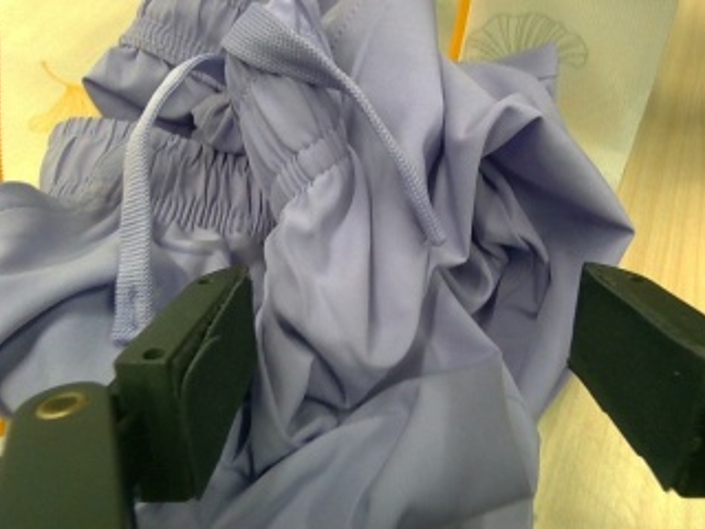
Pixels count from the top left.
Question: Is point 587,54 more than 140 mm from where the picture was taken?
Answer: Yep

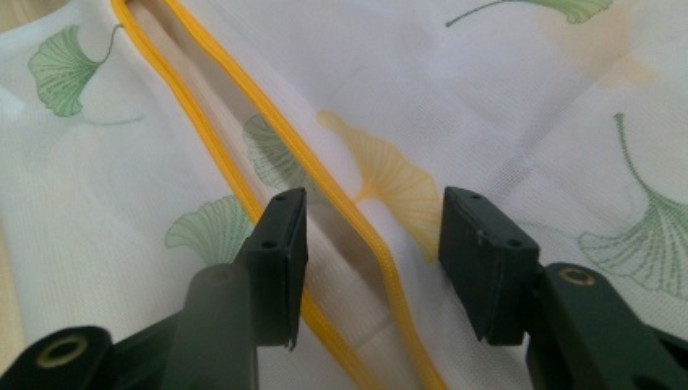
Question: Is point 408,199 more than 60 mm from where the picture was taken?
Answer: Yep

